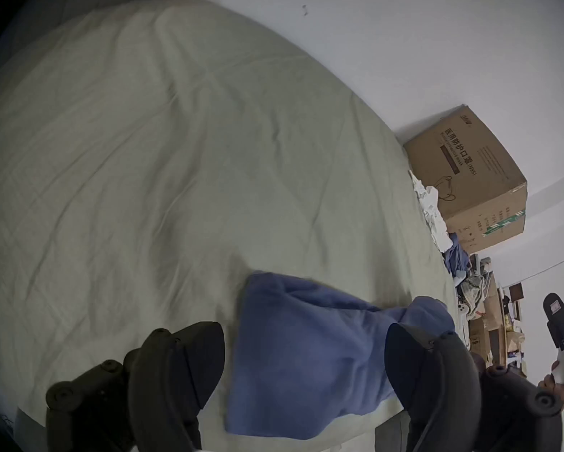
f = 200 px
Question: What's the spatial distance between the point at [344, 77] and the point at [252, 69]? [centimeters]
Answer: Roughly 70.0cm

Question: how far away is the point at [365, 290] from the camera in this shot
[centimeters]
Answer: Roughly 28.0cm

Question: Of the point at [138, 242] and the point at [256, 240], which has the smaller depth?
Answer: The point at [138, 242]

